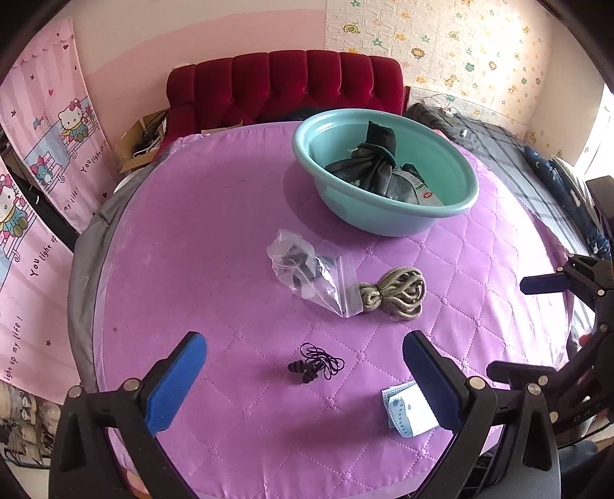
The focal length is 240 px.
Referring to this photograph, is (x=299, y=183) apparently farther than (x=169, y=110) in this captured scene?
No

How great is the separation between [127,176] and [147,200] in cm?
84.8

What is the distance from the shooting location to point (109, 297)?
0.247 meters

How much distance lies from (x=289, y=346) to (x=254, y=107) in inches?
44.52

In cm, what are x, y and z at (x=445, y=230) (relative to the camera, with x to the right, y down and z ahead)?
(22.4, -5.6, 31.9)

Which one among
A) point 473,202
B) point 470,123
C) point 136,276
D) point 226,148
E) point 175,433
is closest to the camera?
point 175,433

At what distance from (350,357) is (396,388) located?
0.197 ft

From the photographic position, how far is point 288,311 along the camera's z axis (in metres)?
0.256

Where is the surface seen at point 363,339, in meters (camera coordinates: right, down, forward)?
(0.065, 0.080, 0.240)

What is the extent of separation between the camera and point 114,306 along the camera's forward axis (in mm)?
242

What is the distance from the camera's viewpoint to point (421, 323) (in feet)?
0.810

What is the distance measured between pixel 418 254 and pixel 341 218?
0.120m

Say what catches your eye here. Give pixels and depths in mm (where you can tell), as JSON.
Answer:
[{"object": "purple quilted table", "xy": [214, 238], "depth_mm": 304}, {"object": "teal basin", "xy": [384, 220], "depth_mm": 259}, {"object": "cord", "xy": [316, 364]}]

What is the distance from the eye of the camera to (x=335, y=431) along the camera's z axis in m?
0.189

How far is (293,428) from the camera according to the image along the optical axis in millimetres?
191

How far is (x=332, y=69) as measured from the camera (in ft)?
2.830

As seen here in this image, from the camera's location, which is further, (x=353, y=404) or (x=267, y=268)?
(x=267, y=268)

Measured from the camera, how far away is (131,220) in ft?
1.036
